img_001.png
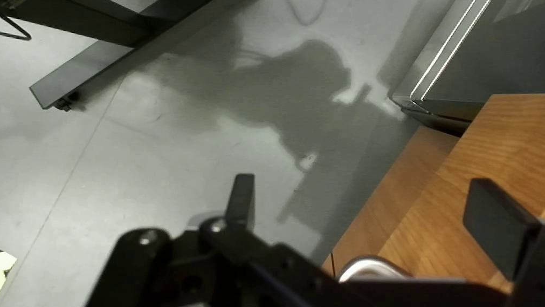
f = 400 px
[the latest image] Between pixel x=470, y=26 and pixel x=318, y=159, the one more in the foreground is pixel x=470, y=26.
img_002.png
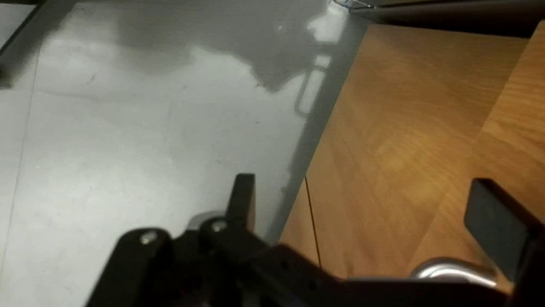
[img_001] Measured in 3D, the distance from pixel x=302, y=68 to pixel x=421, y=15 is 30.8cm.
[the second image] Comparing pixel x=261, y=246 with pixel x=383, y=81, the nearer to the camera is pixel x=261, y=246.
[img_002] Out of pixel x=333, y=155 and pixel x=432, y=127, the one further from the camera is pixel x=333, y=155.
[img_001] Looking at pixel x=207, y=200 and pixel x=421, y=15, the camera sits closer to pixel x=421, y=15.
